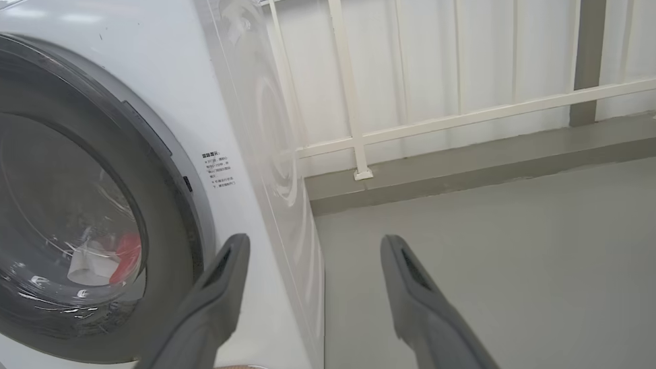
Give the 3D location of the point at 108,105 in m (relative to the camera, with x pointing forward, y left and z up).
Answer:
(0.321, 0.224, 0.081)

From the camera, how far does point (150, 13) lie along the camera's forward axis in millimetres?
323

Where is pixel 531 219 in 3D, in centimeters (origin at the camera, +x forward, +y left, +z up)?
(92.9, -55.2, -9.5)

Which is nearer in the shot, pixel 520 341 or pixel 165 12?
pixel 165 12

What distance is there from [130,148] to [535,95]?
1334 mm

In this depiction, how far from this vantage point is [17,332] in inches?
18.02

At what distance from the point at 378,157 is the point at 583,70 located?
29.43 inches

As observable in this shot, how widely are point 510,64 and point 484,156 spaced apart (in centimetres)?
32.6

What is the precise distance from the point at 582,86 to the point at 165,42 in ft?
4.47

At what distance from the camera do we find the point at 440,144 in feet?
4.35

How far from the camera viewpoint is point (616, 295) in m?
0.66

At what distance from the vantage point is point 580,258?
765 mm

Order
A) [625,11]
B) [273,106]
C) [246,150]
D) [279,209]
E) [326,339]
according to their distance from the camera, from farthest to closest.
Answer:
1. [625,11]
2. [326,339]
3. [273,106]
4. [279,209]
5. [246,150]

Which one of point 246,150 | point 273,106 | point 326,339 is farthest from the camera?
point 326,339

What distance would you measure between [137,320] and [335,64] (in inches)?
38.20

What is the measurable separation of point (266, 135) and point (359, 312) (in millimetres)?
475

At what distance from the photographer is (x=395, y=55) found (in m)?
1.17

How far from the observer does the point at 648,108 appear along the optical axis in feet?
4.03

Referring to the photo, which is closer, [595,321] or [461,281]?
[595,321]

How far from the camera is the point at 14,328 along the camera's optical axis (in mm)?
455

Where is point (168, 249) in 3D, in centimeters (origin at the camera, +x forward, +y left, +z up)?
(38.9, 19.5, -8.0)

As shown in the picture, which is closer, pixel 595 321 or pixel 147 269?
pixel 147 269

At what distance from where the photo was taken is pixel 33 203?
50.4 centimetres
